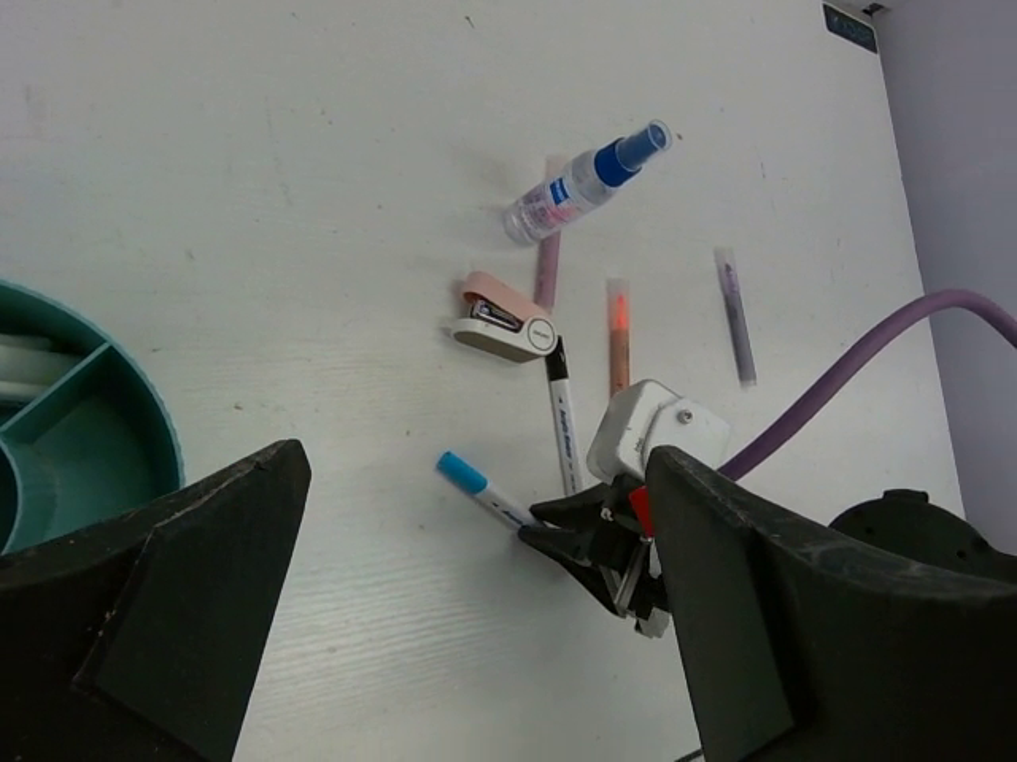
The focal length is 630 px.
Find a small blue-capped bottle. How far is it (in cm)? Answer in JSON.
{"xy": [580, 183], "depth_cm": 35.8}
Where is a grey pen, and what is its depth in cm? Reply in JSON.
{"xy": [734, 318], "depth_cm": 52.8}
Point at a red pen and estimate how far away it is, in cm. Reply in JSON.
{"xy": [618, 334], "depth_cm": 45.5}
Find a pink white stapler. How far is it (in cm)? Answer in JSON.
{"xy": [506, 323], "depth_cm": 38.8}
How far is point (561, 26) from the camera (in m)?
0.477
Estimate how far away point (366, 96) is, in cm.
38.3
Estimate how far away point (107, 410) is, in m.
0.268
